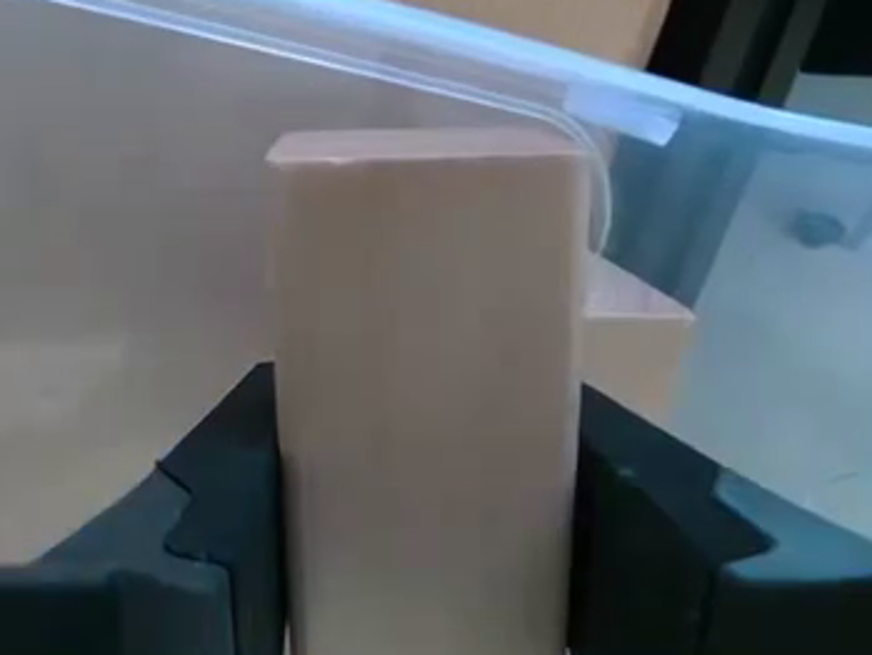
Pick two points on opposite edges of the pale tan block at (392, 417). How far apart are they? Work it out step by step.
True size ~ 2.6 cm
Endpoints: (278, 417), (575, 417)
Apparent size = 575 - 278 = 297 px
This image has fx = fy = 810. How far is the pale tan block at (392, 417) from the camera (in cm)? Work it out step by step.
Distance from the camera = focal length * true size / apparent size = 810 * 2.6 / 297 = 7.1 cm
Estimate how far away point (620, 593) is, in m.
0.068
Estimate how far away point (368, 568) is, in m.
0.073
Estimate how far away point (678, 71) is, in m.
0.132
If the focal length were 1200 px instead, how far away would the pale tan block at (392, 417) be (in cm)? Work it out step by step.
Distance from the camera = focal length * true size / apparent size = 1200 * 2.6 / 297 = 10.5 cm
